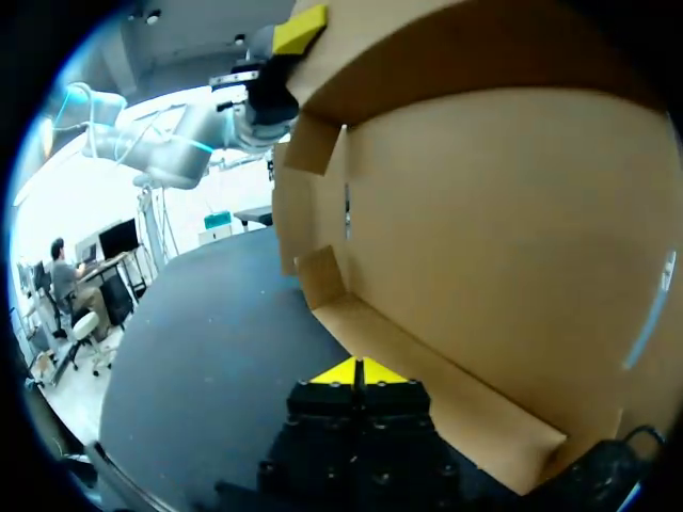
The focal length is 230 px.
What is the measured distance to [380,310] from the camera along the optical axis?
16.5 cm

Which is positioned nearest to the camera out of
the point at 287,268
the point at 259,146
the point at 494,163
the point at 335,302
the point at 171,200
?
the point at 494,163

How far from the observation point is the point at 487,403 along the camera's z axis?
0.273 ft

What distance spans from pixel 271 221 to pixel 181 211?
71.33 inches

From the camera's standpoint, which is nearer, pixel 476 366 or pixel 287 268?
pixel 476 366

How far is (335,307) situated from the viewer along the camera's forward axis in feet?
0.59

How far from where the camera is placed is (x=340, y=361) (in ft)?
0.41

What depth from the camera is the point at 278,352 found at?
13.4 centimetres

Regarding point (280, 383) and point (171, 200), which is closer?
point (280, 383)

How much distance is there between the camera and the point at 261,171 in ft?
6.36

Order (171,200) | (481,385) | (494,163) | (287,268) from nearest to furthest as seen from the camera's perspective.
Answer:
(494,163)
(481,385)
(287,268)
(171,200)

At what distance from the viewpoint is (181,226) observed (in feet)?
6.64

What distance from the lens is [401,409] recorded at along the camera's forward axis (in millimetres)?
73

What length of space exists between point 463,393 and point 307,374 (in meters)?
0.09

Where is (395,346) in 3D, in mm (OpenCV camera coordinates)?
(24, 45, 134)

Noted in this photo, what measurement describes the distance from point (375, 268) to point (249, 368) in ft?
0.36

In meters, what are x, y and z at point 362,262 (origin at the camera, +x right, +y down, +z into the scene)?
(0.004, -0.008, 0.170)

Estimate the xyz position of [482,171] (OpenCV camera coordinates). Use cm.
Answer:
(5.4, -4.4, 7.8)

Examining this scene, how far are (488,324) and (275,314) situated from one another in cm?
15.8

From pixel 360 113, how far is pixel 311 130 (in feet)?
0.12

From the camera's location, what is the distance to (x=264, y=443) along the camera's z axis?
2.85 inches

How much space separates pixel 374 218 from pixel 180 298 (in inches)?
9.88
